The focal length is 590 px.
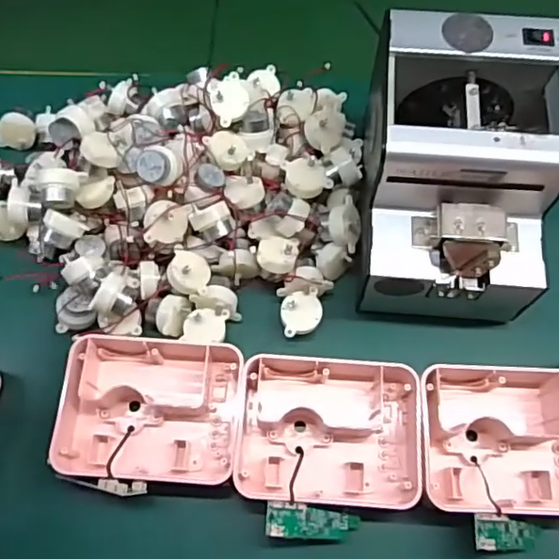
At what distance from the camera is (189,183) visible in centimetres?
47.2

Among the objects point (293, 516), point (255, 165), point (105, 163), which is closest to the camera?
point (293, 516)

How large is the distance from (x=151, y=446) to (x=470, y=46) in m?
0.36

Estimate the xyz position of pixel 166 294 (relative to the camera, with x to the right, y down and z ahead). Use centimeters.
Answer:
(-9.0, 1.2, 46.9)

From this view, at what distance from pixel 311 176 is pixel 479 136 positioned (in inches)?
5.43

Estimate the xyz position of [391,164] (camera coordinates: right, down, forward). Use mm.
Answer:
(73, -74, 381)

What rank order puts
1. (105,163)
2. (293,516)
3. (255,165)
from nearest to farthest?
(293,516)
(105,163)
(255,165)

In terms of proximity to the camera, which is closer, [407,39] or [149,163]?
[407,39]

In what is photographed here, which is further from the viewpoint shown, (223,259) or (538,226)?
(223,259)

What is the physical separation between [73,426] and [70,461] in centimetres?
2.6

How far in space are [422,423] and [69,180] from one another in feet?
1.05

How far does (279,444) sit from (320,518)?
0.06m

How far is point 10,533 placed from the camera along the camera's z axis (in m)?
0.45

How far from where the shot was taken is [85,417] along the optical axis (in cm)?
44.8

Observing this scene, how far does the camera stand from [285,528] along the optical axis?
391 mm

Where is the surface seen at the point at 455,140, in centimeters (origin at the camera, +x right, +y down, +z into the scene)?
(11.3, -8.9, 37.7)

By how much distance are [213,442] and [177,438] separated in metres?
0.03

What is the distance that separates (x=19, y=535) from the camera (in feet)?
1.48

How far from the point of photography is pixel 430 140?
1.237 ft

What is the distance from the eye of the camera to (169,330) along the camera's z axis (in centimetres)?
45.4

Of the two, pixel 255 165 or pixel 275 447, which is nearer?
pixel 275 447

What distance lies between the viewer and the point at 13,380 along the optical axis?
47.9 centimetres

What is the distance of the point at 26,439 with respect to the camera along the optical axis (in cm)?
47.3
